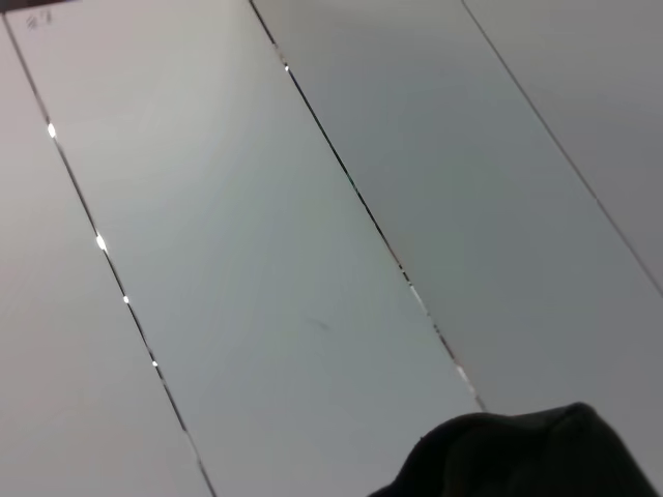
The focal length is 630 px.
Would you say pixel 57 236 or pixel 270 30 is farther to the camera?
pixel 270 30

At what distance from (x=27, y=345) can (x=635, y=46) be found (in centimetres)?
101.1

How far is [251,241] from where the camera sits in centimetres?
93.4

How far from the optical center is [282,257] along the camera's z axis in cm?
93.8

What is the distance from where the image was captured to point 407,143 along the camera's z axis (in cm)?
100.8

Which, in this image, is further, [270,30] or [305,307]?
[270,30]

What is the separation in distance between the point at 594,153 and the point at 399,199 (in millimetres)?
348

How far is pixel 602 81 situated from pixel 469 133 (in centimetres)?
23.7

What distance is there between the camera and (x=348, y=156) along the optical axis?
995mm

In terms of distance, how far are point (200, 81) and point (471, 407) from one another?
2.160 feet

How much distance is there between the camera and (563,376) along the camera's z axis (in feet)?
3.005

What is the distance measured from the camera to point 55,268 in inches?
33.40

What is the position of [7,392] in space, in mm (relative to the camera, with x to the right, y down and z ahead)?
(-408, 176, 781)

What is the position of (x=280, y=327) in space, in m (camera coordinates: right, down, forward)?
(-0.084, 0.111, 0.899)

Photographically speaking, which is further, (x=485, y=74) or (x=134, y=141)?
(x=485, y=74)

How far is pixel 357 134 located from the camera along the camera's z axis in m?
1.004

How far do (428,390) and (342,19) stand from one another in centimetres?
62.8

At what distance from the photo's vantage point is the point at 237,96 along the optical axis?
101.7 cm

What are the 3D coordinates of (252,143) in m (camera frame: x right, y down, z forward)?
(-0.136, -0.169, 0.992)

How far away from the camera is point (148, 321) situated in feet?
2.805

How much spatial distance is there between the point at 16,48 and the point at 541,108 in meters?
0.847
